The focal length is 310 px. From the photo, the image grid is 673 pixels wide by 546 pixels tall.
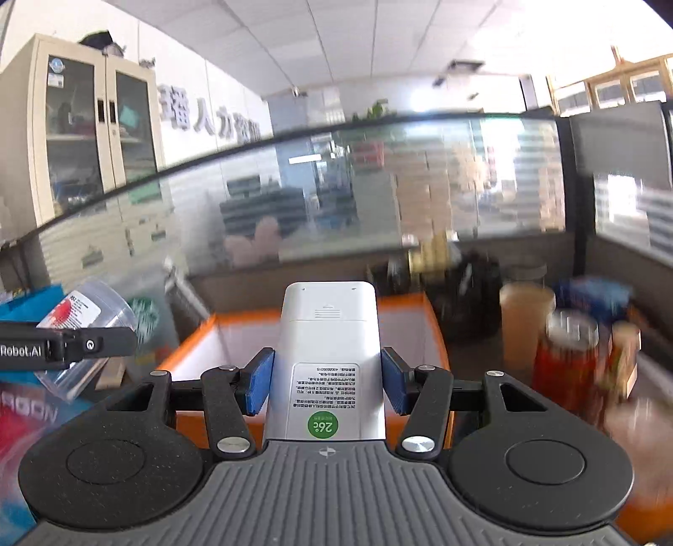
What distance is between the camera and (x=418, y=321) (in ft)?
1.196

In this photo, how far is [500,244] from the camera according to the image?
1.580 ft

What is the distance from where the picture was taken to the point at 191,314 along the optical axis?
0.501 metres

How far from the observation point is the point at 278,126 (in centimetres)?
467.8

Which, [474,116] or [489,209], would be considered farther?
[489,209]

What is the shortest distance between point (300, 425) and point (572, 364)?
232 mm

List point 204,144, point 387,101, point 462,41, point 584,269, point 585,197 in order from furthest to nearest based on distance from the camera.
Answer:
1. point 387,101
2. point 462,41
3. point 204,144
4. point 584,269
5. point 585,197

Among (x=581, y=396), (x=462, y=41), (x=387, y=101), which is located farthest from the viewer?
(x=387, y=101)

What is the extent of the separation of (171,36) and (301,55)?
5.540 feet

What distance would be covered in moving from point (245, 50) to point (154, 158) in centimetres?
226.7

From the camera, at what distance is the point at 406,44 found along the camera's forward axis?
9.821ft

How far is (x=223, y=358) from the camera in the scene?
43.2 centimetres

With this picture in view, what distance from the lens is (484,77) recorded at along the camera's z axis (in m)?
4.032

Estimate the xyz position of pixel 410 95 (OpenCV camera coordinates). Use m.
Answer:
(1.431, -3.053, 4.446)

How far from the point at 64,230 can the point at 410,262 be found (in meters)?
0.836

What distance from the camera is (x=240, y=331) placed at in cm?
41.1

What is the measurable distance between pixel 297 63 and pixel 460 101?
2.913 meters

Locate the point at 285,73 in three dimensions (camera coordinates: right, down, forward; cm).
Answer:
(-52.3, -277.7, 357.1)

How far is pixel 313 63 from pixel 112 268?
3.919 metres

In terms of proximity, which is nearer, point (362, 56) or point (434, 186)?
point (434, 186)

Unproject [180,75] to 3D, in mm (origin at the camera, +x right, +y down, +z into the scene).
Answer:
(-1232, -1747, 2076)

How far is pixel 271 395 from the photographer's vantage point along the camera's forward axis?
116 mm
